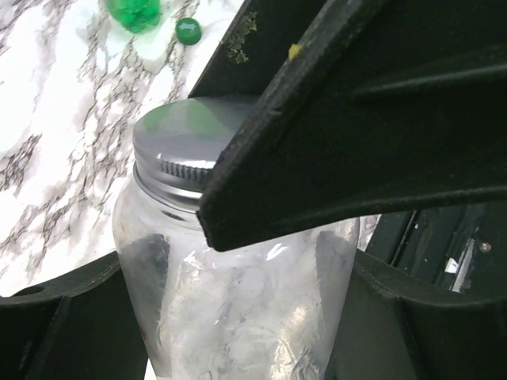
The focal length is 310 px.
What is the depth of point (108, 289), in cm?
8.6
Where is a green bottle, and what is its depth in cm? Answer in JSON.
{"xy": [136, 15], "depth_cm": 34.8}
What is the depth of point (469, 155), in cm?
5.4
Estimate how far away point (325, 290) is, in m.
0.077
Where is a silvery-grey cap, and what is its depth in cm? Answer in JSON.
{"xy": [182, 136], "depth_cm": 6.9}
